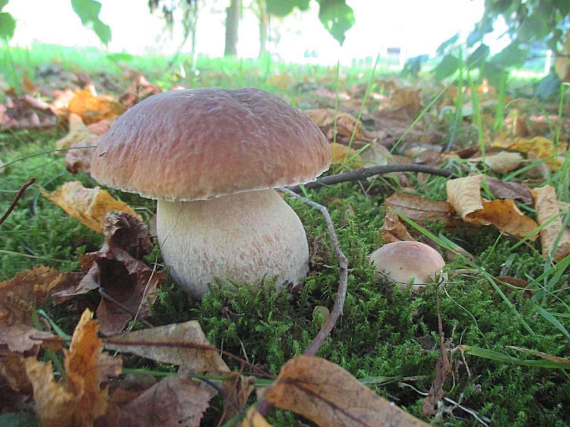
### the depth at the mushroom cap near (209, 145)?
18.3 centimetres

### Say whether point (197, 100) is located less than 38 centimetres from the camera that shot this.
yes

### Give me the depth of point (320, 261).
24.8 centimetres

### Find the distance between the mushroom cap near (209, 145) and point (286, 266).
8.2 centimetres

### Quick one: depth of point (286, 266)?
23.1 centimetres

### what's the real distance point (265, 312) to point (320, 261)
5.3 centimetres

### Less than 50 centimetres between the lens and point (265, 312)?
yes

